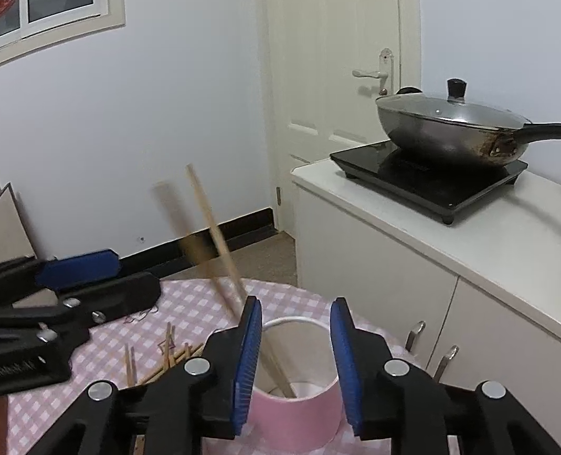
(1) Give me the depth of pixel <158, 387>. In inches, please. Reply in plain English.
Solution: Pixel <158, 387> sits 2.7 inches from the camera.
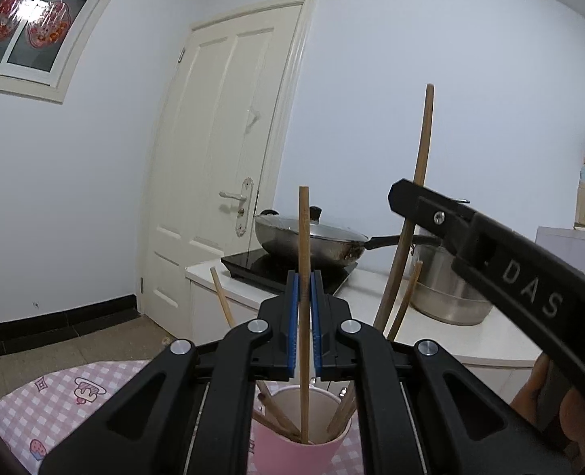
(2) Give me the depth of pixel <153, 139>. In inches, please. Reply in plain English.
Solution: Pixel <153, 139> sits 51.3 inches from the camera.
